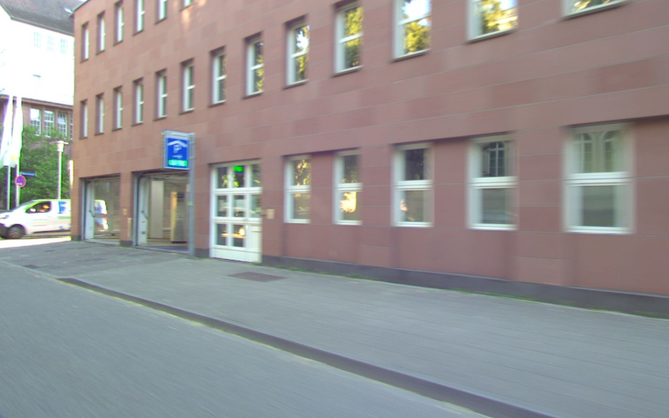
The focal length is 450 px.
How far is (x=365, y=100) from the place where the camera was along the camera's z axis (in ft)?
28.4

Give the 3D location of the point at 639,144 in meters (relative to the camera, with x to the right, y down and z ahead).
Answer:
(4.01, -0.83, 5.77)

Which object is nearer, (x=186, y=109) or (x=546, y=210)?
(x=546, y=210)

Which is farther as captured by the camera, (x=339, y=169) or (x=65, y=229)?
(x=65, y=229)

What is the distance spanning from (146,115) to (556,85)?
40.5 feet

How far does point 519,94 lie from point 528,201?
1586 mm

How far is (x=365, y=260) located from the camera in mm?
8626

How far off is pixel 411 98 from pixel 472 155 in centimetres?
155

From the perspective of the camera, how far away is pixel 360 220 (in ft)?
29.4

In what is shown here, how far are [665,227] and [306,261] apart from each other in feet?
21.0

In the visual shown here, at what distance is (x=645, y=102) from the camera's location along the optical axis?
5634 mm

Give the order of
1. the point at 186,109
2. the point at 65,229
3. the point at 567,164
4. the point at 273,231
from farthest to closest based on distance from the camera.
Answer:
the point at 65,229, the point at 186,109, the point at 273,231, the point at 567,164

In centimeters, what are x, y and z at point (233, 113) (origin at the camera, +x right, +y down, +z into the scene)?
(-256, -236, 1134)

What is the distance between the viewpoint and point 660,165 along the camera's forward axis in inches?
222

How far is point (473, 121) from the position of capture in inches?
283

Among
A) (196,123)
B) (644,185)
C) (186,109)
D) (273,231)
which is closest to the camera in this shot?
(644,185)

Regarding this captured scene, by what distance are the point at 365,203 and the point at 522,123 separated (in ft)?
10.4

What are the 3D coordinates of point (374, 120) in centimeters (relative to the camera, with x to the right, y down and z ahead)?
(76, -165, 844)

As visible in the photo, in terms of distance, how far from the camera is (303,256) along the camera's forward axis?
982 cm

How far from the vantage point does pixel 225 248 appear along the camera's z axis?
39.1ft

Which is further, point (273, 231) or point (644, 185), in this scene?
point (273, 231)

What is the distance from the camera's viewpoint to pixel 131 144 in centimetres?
1505

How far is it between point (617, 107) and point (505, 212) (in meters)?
2.16
